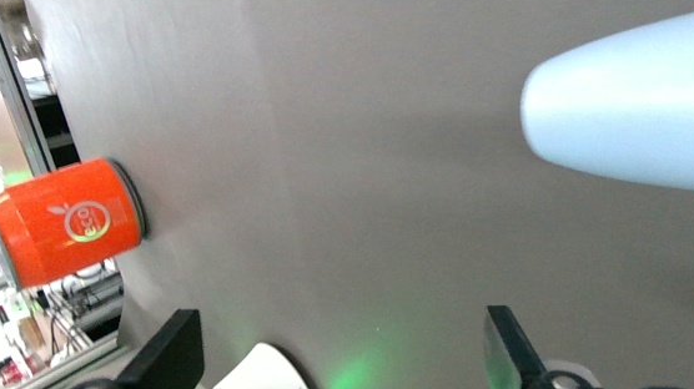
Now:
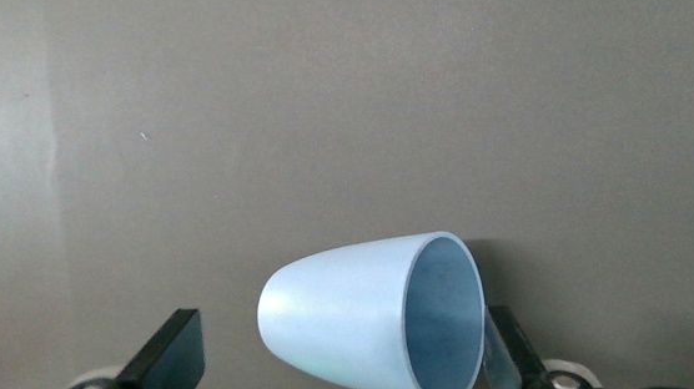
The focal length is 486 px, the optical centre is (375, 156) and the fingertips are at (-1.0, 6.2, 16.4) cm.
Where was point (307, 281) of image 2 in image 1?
[612, 65]
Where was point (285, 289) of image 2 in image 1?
[569, 80]
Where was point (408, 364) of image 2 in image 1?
out of view
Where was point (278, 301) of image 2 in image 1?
[564, 98]
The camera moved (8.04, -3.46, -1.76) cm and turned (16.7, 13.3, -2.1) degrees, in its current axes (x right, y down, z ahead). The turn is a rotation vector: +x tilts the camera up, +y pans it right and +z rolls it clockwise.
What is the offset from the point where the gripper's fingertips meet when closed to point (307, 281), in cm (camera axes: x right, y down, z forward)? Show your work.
Match in image 1: (612, 65)
Lens distortion: small
With the camera's turn undone = (612, 65) rotated by (-16.7, -13.3, 2.1) degrees = (483, 216)
Parallax in x = 483 − 307 = 176 px
Pixels from centre = 483 − 375 = 108 px
Depth = (focal length × move right − pixels from centre × move ahead) ÷ parallax = (486 × 8.04 − 108 × (-1.76)) ÷ 176 = (3907.44 − (-190.08)) ÷ 176 = 4097.52 ÷ 176 = 23.3 cm
Right of the camera = (x − centre x) × depth ÷ focal length = (307 − 375) × 23.3 ÷ 486 = -3.3 cm
Down from the camera = (y − centre y) × depth ÷ focal length = (281 − 156) × 23.3 ÷ 486 = 6.0 cm
Offset = (right, down, depth) − fingertips = (-3.3, 6.0, 23.3) − (-1.0, 6.2, 16.4) = (-2.3, -0.2, 6.9) cm
Between the fingers? no
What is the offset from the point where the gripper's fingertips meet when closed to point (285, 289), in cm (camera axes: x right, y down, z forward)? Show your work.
Match in image 1: (569, 80)
Lens distortion: small
With the camera's turn undone = (569, 80) rotated by (-16.7, -13.3, 2.1) degrees = (446, 228)
Parallax in x = 446 − 285 = 161 px
Pixels from centre = 446 − 375 = 71 px
Depth = (focal length × move right − pixels from centre × move ahead) ÷ parallax = (486 × 8.04 − 71 × (-1.76)) ÷ 161 = (3907.44 − (-124.96)) ÷ 161 = 4032.4 ÷ 161 = 25.0 cm
Right of the camera = (x − centre x) × depth ÷ focal length = (285 − 375) × 25.0 ÷ 486 = -4.6 cm
Down from the camera = (y − centre y) × depth ÷ focal length = (289 − 156) × 25.0 ÷ 486 = 6.8 cm
Offset = (right, down, depth) − fingertips = (-4.6, 6.8, 25.0) − (-1.0, 6.2, 16.4) = (-3.6, 0.6, 8.6) cm
Between the fingers? no
